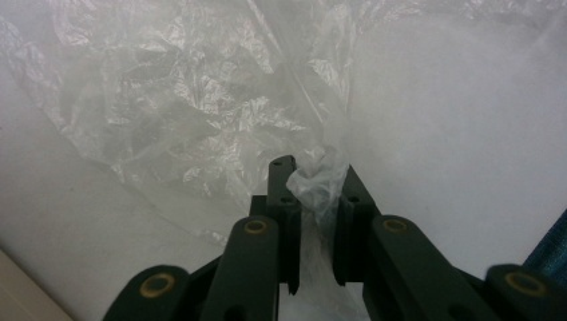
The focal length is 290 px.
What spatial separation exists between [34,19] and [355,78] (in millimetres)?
117

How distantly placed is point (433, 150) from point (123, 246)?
12.4 cm

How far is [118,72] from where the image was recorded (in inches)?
3.87

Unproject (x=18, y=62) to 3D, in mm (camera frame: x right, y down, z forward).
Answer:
(-91, -34, 99)

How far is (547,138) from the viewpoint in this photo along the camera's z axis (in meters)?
0.115

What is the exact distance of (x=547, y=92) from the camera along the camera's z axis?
11.7cm

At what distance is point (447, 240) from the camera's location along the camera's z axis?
4.30 inches

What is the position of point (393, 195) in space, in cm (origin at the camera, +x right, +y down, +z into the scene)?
(4.2, 1.3, 11.1)

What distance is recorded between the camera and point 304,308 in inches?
3.63

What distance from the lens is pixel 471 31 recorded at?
4.75 inches

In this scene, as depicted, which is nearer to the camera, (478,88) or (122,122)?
(122,122)

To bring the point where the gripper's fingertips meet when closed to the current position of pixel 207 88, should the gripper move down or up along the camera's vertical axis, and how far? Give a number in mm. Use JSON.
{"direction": "up", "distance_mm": 32}

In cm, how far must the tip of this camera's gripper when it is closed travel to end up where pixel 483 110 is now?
7.7

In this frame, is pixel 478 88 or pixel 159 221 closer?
pixel 159 221

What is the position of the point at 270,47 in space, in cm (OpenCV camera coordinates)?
(-0.4, -4.0, 10.1)

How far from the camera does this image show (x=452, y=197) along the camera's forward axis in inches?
4.39

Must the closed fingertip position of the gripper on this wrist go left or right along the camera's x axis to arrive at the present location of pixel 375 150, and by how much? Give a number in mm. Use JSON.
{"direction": "right", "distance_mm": 26}

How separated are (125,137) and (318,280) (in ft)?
0.258

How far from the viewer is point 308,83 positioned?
101 mm

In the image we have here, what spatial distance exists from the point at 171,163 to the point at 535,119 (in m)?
0.141

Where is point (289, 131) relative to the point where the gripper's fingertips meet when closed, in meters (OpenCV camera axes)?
(-0.007, -0.018, -0.013)

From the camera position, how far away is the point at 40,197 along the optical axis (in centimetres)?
10.8
